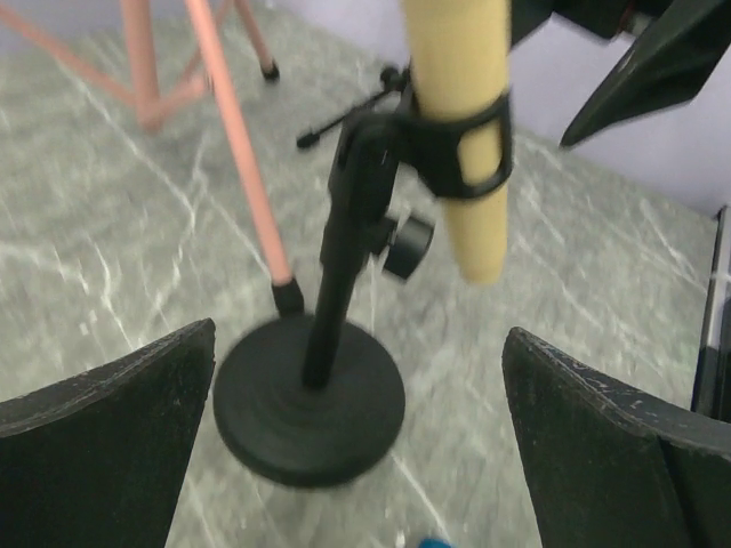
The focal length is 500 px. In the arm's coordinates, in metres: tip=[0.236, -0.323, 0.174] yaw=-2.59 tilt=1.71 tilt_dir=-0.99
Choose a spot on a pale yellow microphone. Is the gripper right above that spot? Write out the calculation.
Pale yellow microphone: at (458, 29)
Where the gripper would land: (306, 530)
Offset right in the picture ~ 0.018 m
Offset up in the picture ~ 0.072 m
Picture right, in the arm's axes = (cos(yaw), sin(yaw)) = (cos(-2.59), sin(-2.59)) = (-0.852, -0.524)
Picture up, in the arm's axes = (-sin(yaw), cos(yaw)) = (0.524, -0.852)
Move = offset right * picture right + offset up * picture up = 0.018 * (-0.852, -0.524) + 0.072 * (0.524, -0.852) = (0.022, -0.071) m
Target = tip + move = (0.236, -0.323) + (0.022, -0.071) = (0.258, -0.394) m
Distance to move = sqrt(0.022**2 + (-0.071)**2) = 0.074 m
Lined up (within 0.02 m)? 0.074 >= 0.02, so no
